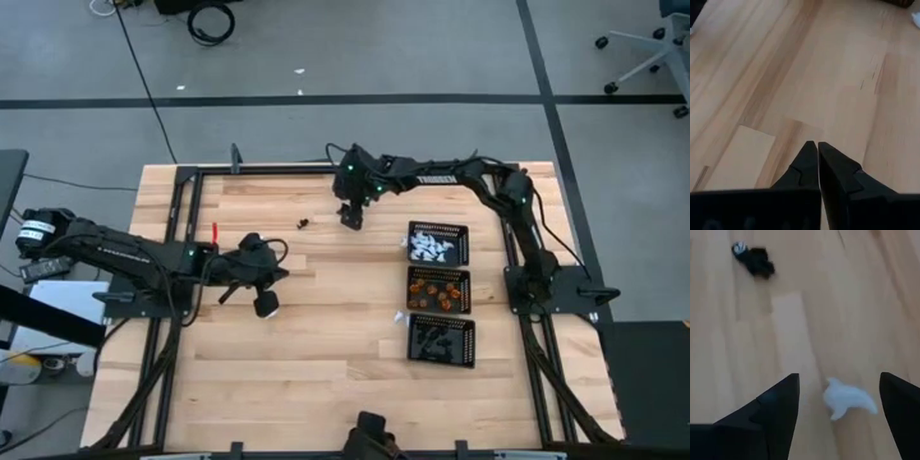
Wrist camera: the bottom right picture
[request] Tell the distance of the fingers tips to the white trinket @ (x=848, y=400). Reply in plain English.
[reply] Distance from the fingertips to the white trinket @ (x=848, y=400): 1.0 inches.
